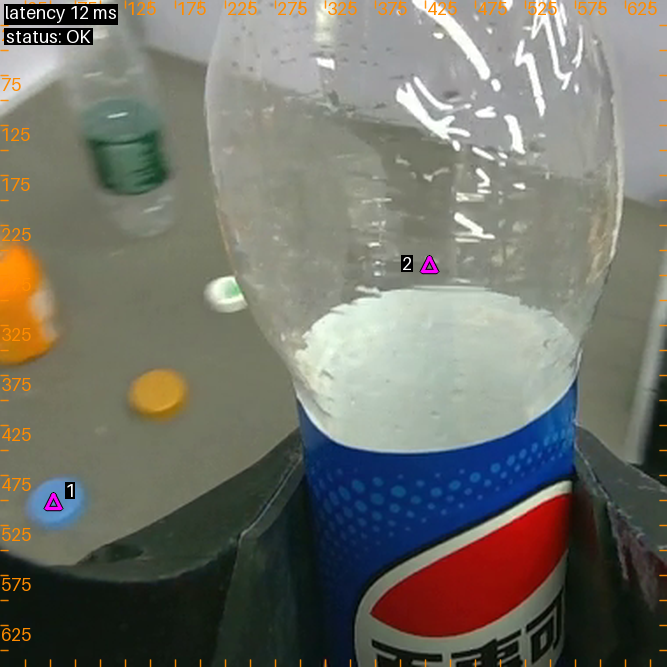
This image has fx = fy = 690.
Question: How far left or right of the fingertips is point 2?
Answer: Probably 2 millimetres left.

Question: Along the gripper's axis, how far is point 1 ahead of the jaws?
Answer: Estimated 125 millimetres.

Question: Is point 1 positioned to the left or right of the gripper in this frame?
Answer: My answer: left.

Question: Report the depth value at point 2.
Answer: Depth: 90 millimetres.

